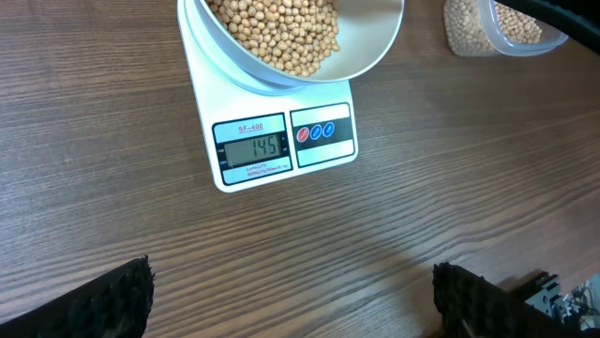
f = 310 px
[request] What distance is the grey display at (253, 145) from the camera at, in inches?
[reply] 11 inches.
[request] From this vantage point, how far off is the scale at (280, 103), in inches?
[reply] 11 inches.
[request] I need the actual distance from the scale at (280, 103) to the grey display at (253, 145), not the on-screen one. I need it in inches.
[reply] 2 inches.
